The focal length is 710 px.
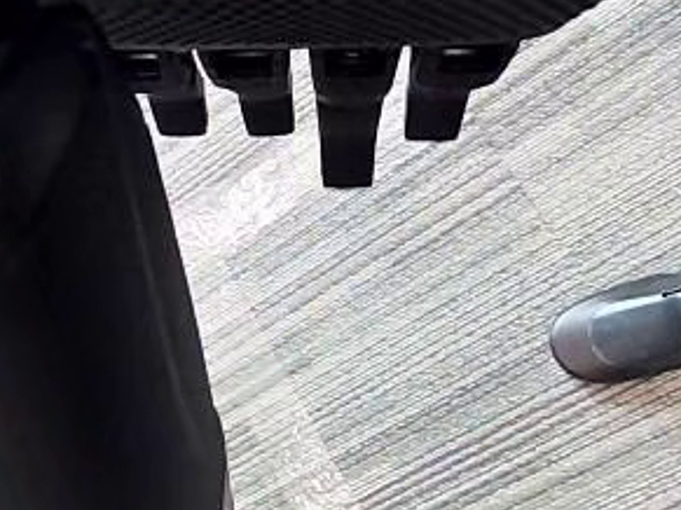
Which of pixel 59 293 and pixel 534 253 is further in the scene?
pixel 534 253

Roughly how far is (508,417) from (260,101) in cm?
48.5

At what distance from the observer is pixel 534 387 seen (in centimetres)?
56.4

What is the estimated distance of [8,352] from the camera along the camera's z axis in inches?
1.63

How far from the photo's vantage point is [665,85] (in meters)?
0.538

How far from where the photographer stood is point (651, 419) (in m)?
0.544

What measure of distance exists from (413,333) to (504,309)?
7.4 centimetres

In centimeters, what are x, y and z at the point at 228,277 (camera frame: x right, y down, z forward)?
(-10.1, 2.1, 63.1)

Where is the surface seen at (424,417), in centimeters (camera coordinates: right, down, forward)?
(6.7, 13.1, 58.5)

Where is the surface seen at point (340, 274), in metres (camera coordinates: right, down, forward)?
(0.000, 0.017, 0.603)

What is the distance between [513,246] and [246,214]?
22.8 cm

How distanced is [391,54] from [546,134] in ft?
1.590

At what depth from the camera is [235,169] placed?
0.630 m

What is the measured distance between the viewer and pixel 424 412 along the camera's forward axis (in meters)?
0.585

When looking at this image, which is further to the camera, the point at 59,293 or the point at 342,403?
the point at 342,403

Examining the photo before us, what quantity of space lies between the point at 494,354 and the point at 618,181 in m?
0.161

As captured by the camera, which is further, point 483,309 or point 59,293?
point 483,309

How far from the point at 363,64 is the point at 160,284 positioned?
0.058 meters

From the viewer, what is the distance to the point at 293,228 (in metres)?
0.614

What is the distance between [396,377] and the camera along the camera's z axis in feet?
1.937

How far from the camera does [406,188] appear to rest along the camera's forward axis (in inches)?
23.17
